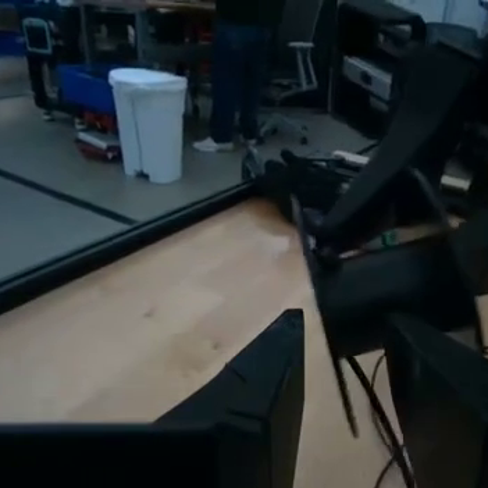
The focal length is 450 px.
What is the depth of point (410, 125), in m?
0.15
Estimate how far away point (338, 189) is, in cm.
55.3
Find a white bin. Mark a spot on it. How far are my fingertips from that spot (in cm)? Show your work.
Where the fingertips would meet: pixel (347, 333), depth ≈ 11.0 cm
White bin: pixel (150, 91), depth ≈ 239.6 cm
Forward = object depth − fingertip depth = 239.6 − 11.0 = 228.6 cm
Right of the fingertips ≈ -83.8 cm
Down from the fingertips ≈ -89.0 cm
Straight-line distance = √(forward² + right² + down²) = √(228.6² + (-83.8)² + (-89.0)²) = 259.2 cm
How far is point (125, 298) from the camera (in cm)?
38.9
